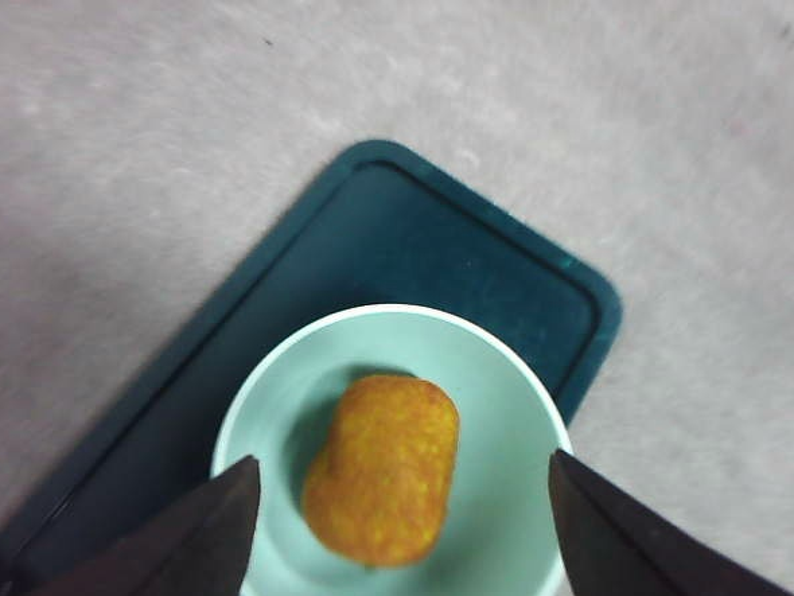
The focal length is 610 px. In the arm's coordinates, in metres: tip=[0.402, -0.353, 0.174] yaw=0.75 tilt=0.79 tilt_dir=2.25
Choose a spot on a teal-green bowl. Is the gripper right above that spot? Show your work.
Teal-green bowl: at (512, 445)
Going straight down, the gripper lands at: (391, 523)
Offset right in the picture ≈ 0.047 m
Offset up in the picture ≈ 0.031 m
Picture right, in the arm's axes = (cos(yaw), sin(yaw)) = (cos(0.75), sin(0.75)) = (0.732, 0.682)
Picture up, in the arm's axes = (-sin(yaw), cos(yaw)) = (-0.682, 0.732)
Move = offset right · picture right + offset up · picture up = 0.047 · (0.732, 0.682) + 0.031 · (-0.682, 0.732) = (0.013, 0.055) m
New position = tip + move = (0.402, -0.353) + (0.013, 0.055) = (0.415, -0.298) m
Distance to move = √(0.013² + 0.055²) = 0.057 m
Lined up (within 0.02 m)? 0.057 ≥ 0.02, so no
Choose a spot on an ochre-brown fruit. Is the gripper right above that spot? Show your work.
Ochre-brown fruit: at (381, 468)
Going straight down, the gripper lands at: (391, 523)
Offset right in the picture ≈ -0.003 m
Offset up in the picture ≈ 0.018 m
Picture right, in the arm's axes = (cos(yaw), sin(yaw)) = (cos(0.75), sin(0.75)) = (0.732, 0.682)
Picture up, in the arm's axes = (-sin(yaw), cos(yaw)) = (-0.682, 0.732)
Move = offset right · picture right + offset up · picture up = -0.003 · (0.732, 0.682) + 0.018 · (-0.682, 0.732) = (-0.014, 0.011) m
New position = tip + move = (0.402, -0.353) + (-0.014, 0.011) = (0.388, -0.342) m
Distance to move = √((-0.014)² + 0.011²) = 0.018 m
Lined up (within 0.02 m)? 0.018 < 0.02, so yes
